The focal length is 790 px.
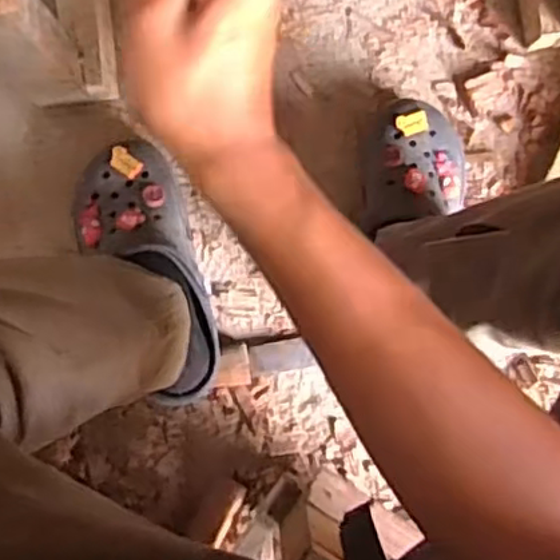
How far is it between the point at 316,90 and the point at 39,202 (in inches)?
11.82

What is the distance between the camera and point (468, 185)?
2.626ft

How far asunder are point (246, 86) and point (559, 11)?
505mm

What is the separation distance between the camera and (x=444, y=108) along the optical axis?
80.0cm

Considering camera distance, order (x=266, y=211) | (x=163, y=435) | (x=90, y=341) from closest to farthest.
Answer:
(x=266, y=211) < (x=90, y=341) < (x=163, y=435)

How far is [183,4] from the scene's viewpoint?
0.336 meters

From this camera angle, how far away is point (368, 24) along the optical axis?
31.41 inches

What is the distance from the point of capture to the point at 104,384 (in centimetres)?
53.5

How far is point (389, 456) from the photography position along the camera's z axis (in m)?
0.357

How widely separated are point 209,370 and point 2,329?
291 millimetres

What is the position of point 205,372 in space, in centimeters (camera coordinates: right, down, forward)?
(-6.7, 8.2, 72.2)

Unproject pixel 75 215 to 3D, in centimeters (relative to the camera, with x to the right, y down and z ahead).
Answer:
(-19.2, -6.2, 75.5)

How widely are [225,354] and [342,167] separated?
220mm

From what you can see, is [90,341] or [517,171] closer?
[90,341]

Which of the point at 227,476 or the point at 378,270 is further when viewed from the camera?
the point at 227,476

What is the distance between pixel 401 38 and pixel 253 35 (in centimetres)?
48.6

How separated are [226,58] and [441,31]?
515 mm

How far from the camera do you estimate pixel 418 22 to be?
2.614 ft

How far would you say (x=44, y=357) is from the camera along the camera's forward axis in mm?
473

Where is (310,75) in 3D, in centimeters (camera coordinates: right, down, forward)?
(3.2, -20.9, 79.0)

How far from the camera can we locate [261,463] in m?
0.794

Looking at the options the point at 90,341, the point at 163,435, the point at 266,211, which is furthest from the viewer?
the point at 163,435
